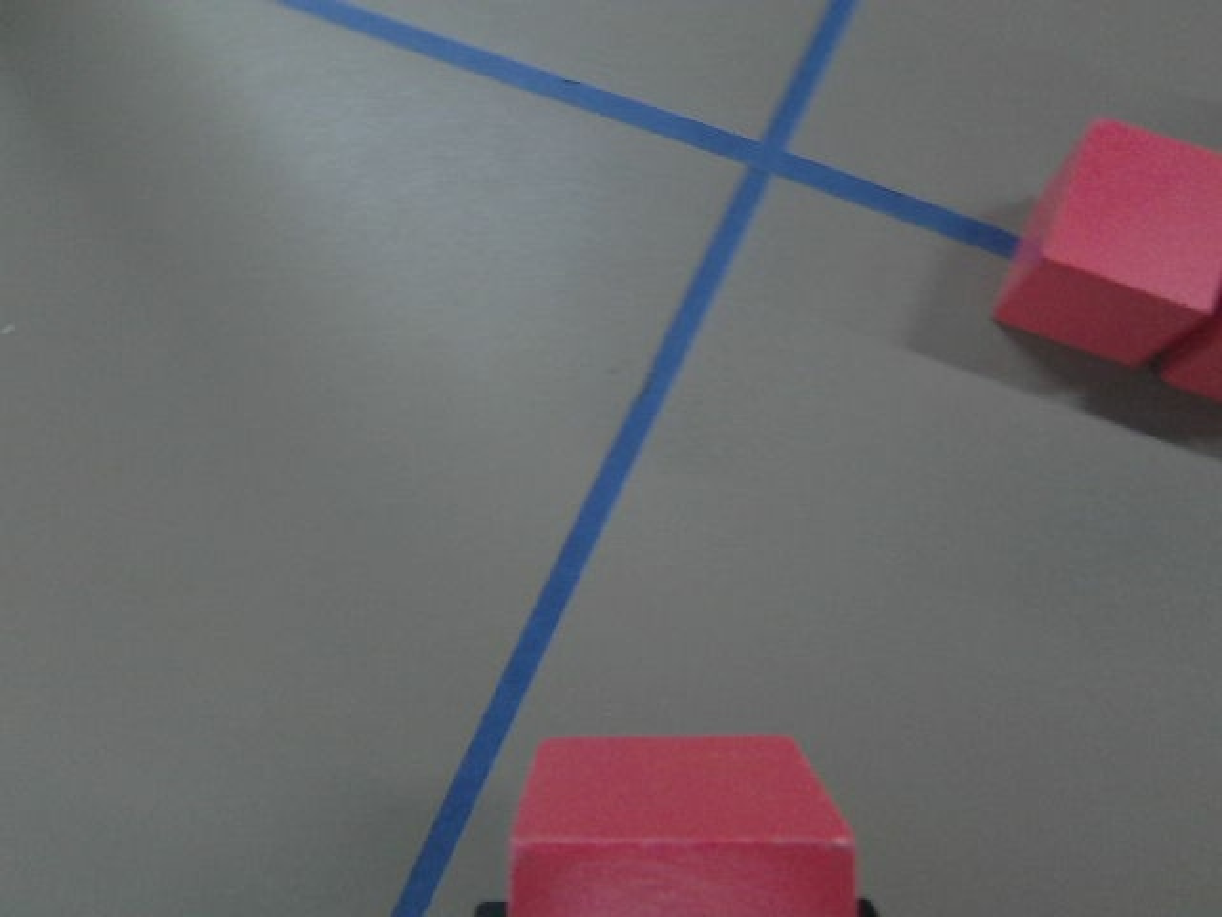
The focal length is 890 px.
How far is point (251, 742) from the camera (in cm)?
30.8
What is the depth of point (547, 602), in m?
0.306
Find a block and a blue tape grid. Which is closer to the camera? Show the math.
Block: at (642, 826), depth ≈ 13.1 cm
Blue tape grid: at (766, 157), depth ≈ 32.8 cm
Comparison: 13.1 < 32.8
Answer: block
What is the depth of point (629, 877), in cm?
12.6
